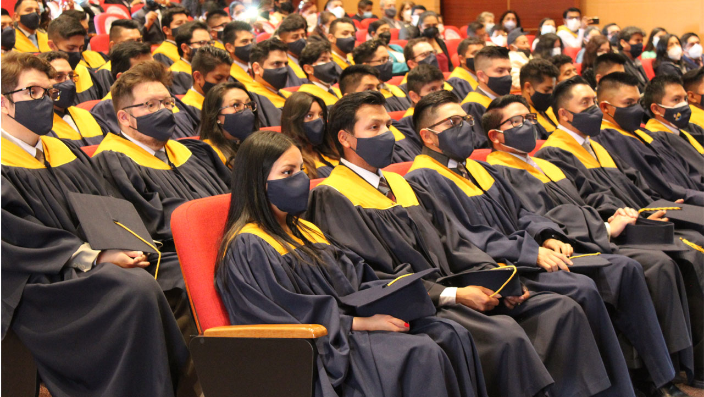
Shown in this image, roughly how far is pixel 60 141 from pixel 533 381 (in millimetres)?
2130

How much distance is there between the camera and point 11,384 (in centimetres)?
220

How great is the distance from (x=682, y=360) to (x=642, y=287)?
42cm

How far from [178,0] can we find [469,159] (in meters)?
7.16

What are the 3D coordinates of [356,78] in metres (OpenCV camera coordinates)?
(0.03, -0.81, 4.53)

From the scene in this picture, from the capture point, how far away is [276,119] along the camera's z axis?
16.3 feet

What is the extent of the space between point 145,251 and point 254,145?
1.87 ft

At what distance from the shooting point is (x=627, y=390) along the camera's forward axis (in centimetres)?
247

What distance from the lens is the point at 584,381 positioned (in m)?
2.38

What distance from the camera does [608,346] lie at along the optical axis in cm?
251

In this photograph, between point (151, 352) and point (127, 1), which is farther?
point (127, 1)

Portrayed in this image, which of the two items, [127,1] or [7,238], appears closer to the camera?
[7,238]

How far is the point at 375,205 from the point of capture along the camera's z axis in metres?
2.63

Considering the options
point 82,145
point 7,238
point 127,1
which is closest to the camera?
point 7,238

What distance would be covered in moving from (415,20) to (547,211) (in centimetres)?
770

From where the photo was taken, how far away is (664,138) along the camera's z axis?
4312 millimetres

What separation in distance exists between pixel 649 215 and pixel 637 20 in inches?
320

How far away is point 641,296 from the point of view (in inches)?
108

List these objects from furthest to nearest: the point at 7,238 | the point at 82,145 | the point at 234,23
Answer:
the point at 234,23, the point at 82,145, the point at 7,238

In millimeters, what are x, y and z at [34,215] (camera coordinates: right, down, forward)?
(-1171, 64, 2453)

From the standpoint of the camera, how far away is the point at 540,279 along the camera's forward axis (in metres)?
2.68

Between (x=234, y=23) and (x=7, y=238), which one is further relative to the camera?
(x=234, y=23)

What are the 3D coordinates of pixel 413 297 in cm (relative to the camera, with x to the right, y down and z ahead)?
(19, 31, 210)
